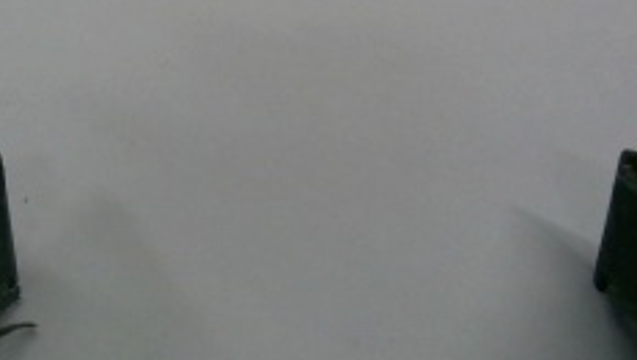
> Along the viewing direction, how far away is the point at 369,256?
~10.3 centimetres
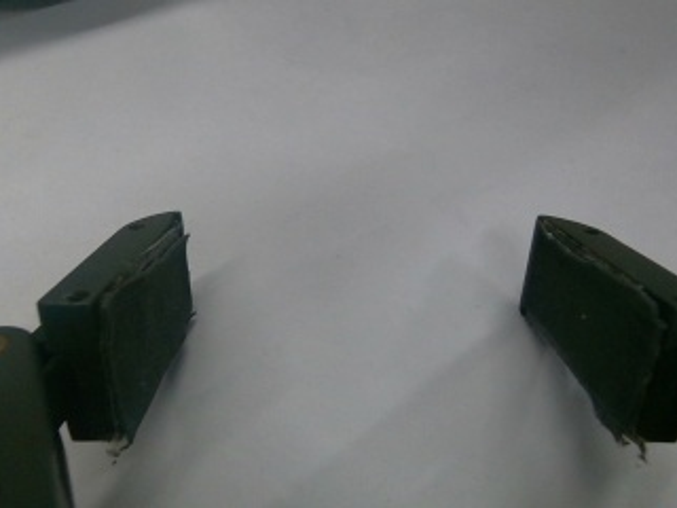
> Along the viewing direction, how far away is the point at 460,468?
~8.8 centimetres
